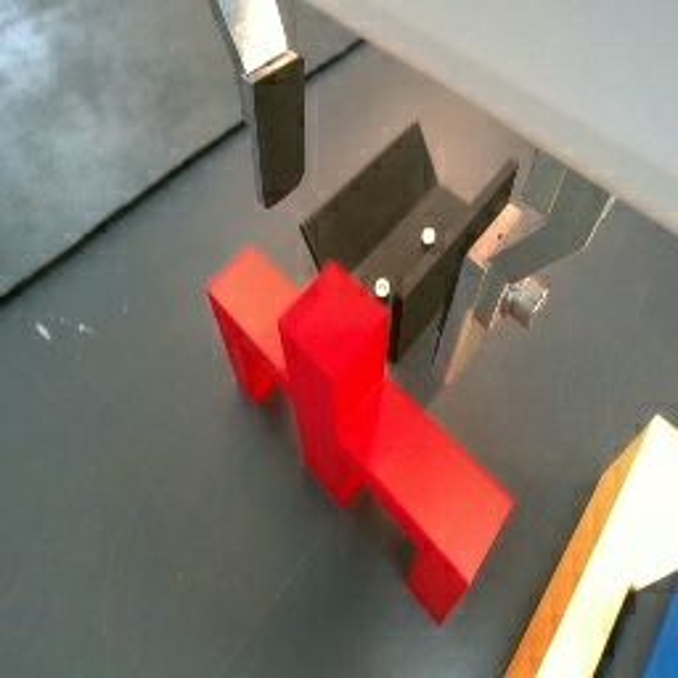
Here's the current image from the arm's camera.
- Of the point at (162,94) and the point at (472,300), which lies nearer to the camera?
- The point at (472,300).
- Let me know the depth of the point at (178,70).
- 35.3 centimeters.
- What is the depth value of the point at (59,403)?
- 26.4 centimeters.
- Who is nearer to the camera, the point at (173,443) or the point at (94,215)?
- The point at (173,443).
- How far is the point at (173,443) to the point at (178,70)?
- 24.8 centimeters.
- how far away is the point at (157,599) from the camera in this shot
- 20.8 centimeters.
